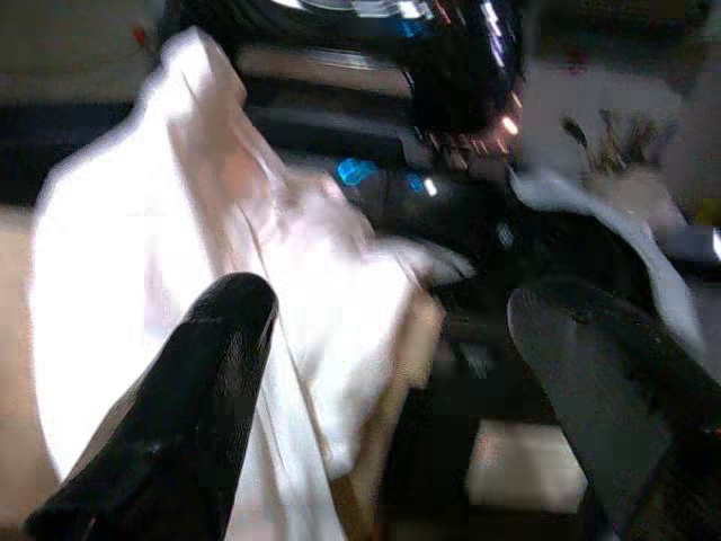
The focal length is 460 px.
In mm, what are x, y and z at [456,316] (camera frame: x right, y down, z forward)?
(50, 27, 236)

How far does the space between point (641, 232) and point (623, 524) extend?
273 millimetres

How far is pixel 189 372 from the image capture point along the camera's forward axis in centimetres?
6.4

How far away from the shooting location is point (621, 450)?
70 mm

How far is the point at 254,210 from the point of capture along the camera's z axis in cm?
21.5

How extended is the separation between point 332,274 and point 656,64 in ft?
3.601

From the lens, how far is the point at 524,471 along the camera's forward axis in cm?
25.2

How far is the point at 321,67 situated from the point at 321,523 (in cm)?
52.9

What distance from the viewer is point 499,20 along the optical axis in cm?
50.9

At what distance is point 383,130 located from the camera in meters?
0.610

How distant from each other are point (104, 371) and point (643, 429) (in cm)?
17.6

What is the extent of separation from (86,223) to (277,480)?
0.131m

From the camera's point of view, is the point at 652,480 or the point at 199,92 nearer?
the point at 652,480

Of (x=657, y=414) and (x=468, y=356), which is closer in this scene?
(x=657, y=414)

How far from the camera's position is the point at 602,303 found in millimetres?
80

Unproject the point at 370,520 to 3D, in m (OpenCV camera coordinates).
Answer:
(0.005, 0.143, 0.251)

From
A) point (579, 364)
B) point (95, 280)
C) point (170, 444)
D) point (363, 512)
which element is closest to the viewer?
point (170, 444)

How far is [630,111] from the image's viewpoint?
0.990 metres

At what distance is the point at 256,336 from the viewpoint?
8.7 centimetres

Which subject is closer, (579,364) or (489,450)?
(579,364)

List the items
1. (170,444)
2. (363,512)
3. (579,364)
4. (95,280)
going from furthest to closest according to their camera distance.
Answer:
1. (363,512)
2. (95,280)
3. (579,364)
4. (170,444)

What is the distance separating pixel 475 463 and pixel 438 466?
0.021 m

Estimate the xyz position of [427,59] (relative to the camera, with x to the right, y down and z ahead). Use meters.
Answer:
(0.081, -0.246, 0.548)
